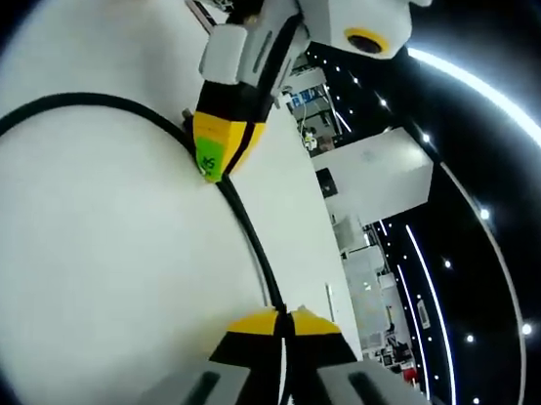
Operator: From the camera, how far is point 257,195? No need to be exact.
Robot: 9in.
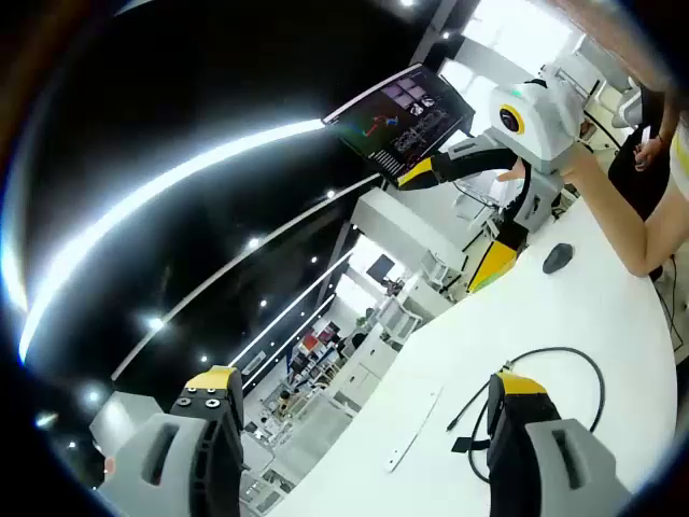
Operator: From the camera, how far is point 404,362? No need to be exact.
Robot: 46in.
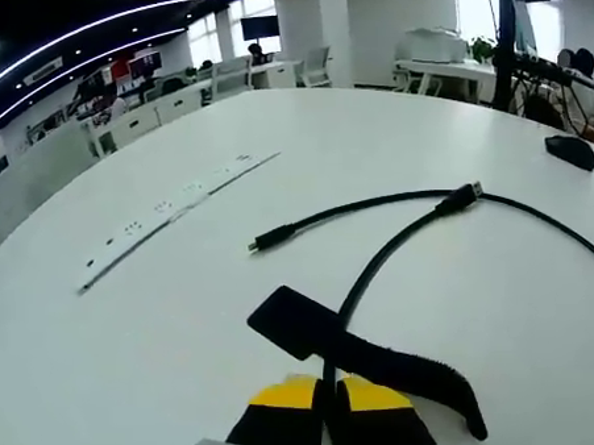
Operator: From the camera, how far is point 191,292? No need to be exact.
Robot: 7in.
